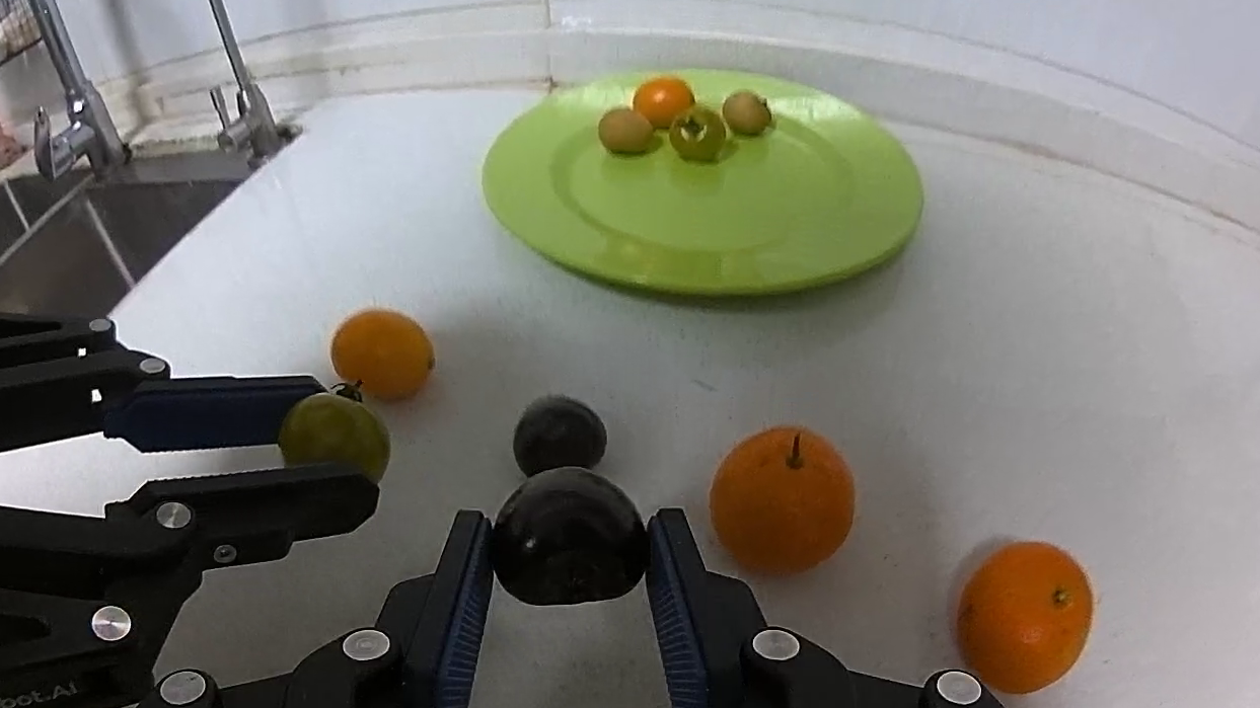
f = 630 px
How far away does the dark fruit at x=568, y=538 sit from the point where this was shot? Roughly 109 mm from the viewpoint.
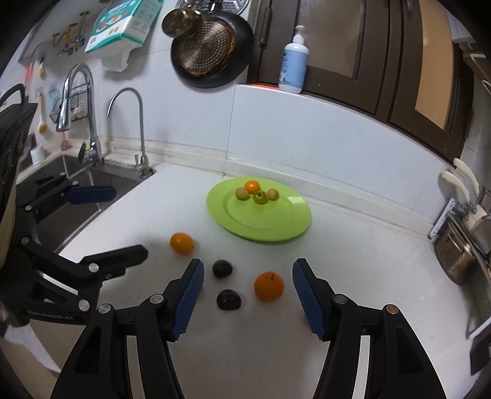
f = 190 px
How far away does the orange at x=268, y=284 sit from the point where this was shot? Roughly 225 mm from the viewpoint.
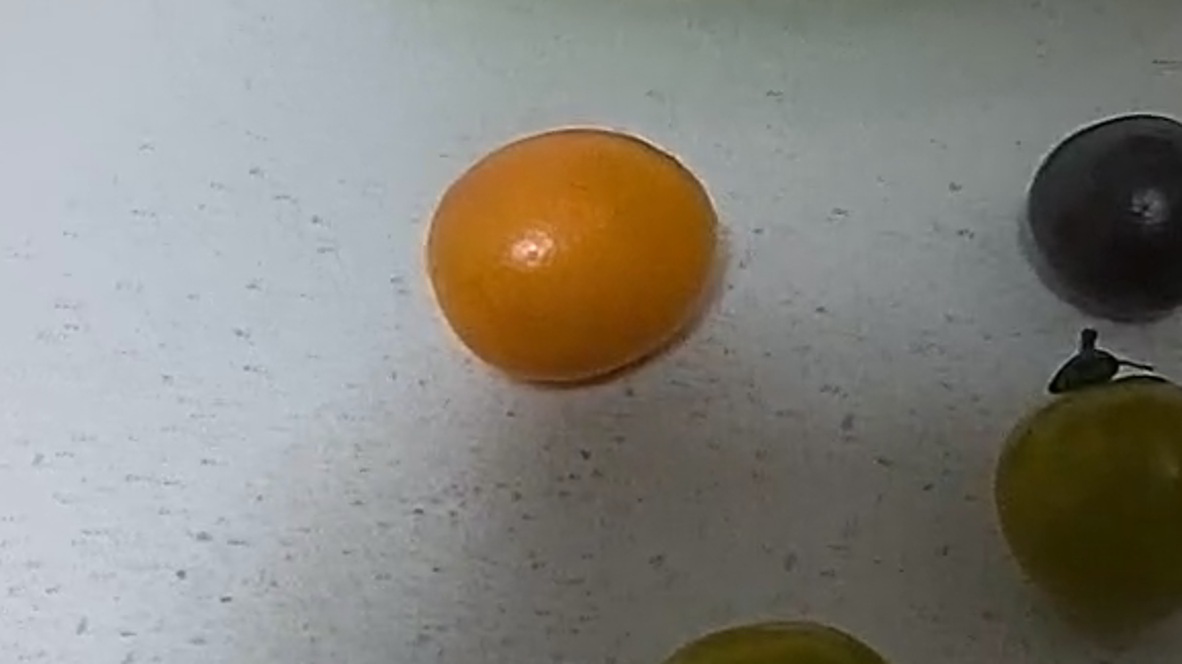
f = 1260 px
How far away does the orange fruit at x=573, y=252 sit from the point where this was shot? Roughly 149 mm from the viewpoint.
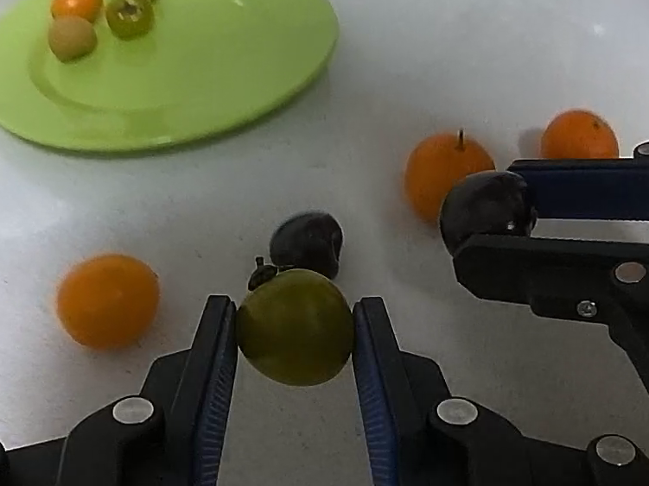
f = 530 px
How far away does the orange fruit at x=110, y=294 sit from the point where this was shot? Roughly 165 mm from the viewpoint.
